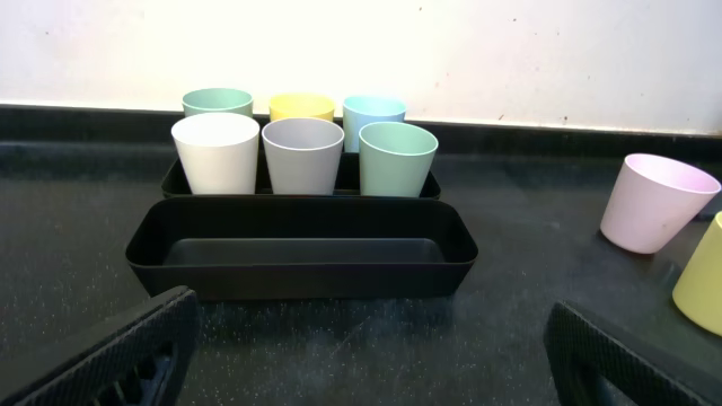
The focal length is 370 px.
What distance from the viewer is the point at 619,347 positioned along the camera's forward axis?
0.232ft

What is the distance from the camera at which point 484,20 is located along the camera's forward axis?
493mm

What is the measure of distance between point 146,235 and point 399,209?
0.732 ft

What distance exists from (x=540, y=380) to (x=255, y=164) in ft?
0.971

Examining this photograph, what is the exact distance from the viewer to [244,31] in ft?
1.539

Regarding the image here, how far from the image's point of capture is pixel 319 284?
0.290m

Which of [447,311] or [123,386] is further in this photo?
[447,311]

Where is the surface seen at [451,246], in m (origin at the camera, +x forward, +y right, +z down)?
(0.349, 0.094, 0.040)

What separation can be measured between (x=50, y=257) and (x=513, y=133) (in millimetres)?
577

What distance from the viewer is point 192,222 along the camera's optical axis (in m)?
0.336

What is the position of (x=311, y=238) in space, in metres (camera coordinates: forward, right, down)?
(0.362, -0.040, 0.034)

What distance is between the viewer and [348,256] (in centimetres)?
34.4

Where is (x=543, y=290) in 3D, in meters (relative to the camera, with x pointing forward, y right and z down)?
(0.325, 0.170, 0.077)

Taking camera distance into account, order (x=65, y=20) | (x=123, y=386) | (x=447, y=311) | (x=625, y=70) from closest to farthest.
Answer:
(x=123, y=386) → (x=447, y=311) → (x=65, y=20) → (x=625, y=70)

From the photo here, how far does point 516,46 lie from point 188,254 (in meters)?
0.498

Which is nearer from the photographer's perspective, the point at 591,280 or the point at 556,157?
the point at 591,280

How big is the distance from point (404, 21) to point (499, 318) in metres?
0.389

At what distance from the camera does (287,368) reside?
0.246m

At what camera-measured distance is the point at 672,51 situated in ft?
1.700

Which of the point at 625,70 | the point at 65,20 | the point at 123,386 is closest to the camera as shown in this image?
the point at 123,386

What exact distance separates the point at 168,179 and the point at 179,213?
46mm

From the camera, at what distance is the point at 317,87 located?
0.519 metres

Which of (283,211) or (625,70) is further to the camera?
(625,70)
